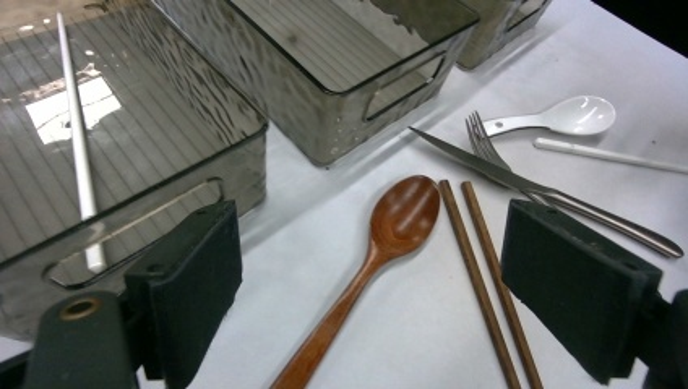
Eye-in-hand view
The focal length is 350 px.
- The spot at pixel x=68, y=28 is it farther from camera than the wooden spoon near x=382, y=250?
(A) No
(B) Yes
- B
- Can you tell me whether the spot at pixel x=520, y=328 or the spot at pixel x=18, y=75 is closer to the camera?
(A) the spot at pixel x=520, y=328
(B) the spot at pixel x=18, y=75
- A
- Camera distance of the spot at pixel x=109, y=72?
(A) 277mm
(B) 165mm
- A
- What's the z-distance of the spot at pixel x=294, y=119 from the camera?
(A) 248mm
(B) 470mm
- A
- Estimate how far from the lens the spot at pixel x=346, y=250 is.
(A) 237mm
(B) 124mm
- A
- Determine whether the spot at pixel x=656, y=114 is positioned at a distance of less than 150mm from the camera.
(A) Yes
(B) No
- B
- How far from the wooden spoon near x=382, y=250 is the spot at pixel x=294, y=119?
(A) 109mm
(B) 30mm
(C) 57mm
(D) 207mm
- A
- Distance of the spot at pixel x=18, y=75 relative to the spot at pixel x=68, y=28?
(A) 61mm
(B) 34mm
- A
